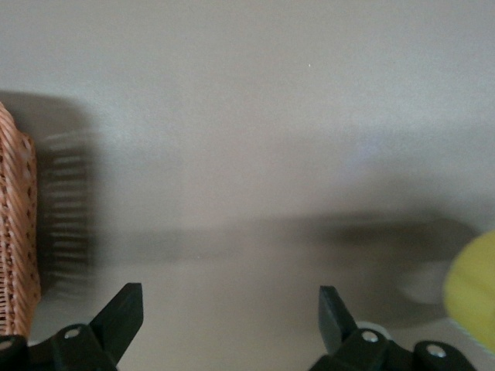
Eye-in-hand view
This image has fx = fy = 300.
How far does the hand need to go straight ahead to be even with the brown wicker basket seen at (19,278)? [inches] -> Around 2.5 in to go.
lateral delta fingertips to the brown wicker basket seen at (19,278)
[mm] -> Best guess: 168 mm left.
